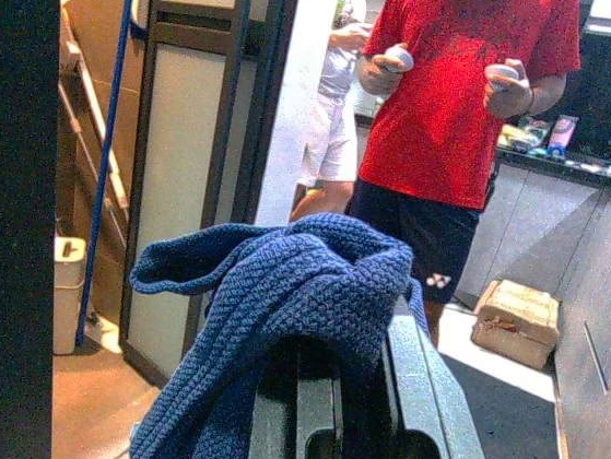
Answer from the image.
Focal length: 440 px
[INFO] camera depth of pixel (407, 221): 43.6 inches
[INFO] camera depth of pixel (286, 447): 2.5 inches
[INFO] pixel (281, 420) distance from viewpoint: 2.7 inches
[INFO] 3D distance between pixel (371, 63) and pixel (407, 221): 15.4 inches
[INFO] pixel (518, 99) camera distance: 36.1 inches
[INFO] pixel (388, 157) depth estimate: 43.1 inches
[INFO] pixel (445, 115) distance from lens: 40.0 inches
